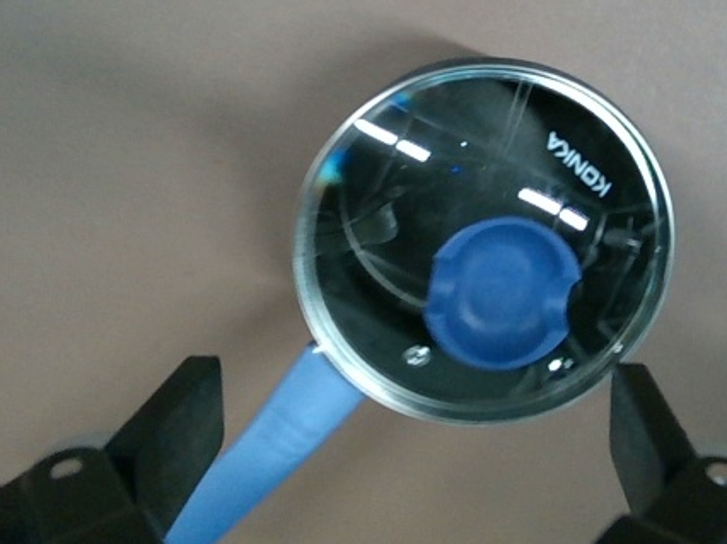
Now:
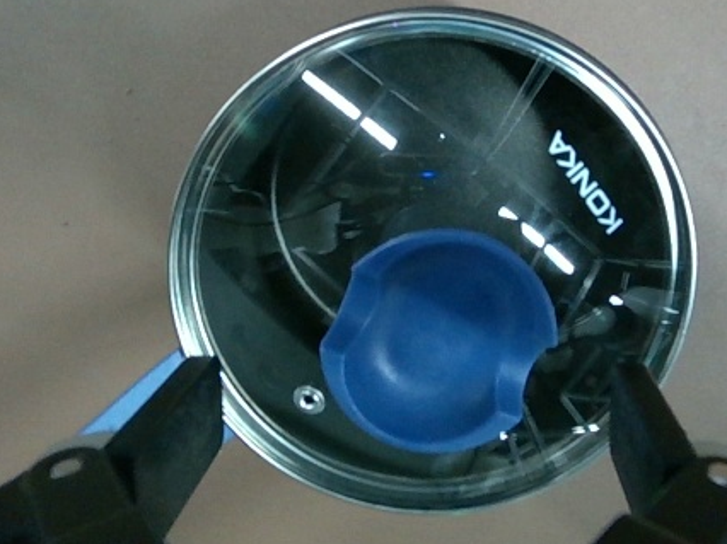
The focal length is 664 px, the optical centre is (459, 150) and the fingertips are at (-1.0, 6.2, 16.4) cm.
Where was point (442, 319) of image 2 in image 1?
[501, 278]
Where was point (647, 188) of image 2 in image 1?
[625, 156]
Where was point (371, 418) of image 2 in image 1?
[467, 353]
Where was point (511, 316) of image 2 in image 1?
[546, 266]
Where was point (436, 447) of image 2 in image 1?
[514, 364]
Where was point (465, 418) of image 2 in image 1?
[529, 340]
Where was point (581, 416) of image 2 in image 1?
[613, 335]
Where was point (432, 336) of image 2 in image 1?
[497, 291]
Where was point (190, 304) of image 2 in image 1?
[317, 310]
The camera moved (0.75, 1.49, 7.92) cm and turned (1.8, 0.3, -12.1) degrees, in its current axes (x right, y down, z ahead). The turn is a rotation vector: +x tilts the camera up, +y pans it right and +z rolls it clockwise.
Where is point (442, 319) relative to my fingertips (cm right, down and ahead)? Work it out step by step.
Match in image 1: (501, 278)
Lens distortion: small
Without the rotation = (501, 278) rotated by (-1.8, -0.3, 12.1) degrees = (468, 305)
Shift in x = 468 - 442 = 26 px
Pixels from centre = 468 - 459 = 9 px
Depth = (focal length · move right - pixels from centre · move ahead) / shift = (664 · 0.75 - 9 · 7.92) / 26 = (498 - 71.28) / 26 = 426.72 / 26 = 16.4 cm
Right of the camera = (x - centre x) · depth / focal length = (442 - 459) · 16.4 / 664 = -0.4 cm
Down from the camera = (y - centre y) · depth / focal length = (319 - 150) · 16.4 / 664 = 4.2 cm
From the fingertips = (right, down, depth) - fingertips = (-0.4, 4.2, 16.4) - (-1.0, 6.2, 16.4) = (0.6, -2.0, 0.0) cm
Between the fingers? no
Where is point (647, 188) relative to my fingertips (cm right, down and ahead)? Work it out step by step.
Match in image 1: (625, 156)
Lens distortion: small
Without the rotation = (625, 156) rotated by (-1.8, -0.3, 12.1) degrees = (614, 211)
Shift in x = 614 - 647 = -33 px
Pixels from centre = 614 - 459 = 155 px
Depth = (focal length · move right - pixels from centre · move ahead) / shift = (664 · 0.75 - 155 · 7.92) / (-33) = (498 - 1227.6) / (-33) = -729.6 / (-33) = 22.1 cm
Right of the camera = (x - centre x) · depth / focal length = (647 - 459) · 22.1 / 664 = 6.3 cm
Down from the camera = (y - centre y) · depth / focal length = (188 - 150) · 22.1 / 664 = 1.3 cm
From the fingertips = (right, down, depth) - fingertips = (6.3, 1.3, 22.1) - (-1.0, 6.2, 16.4) = (7.3, -4.9, 5.7) cm
Between the fingers? no
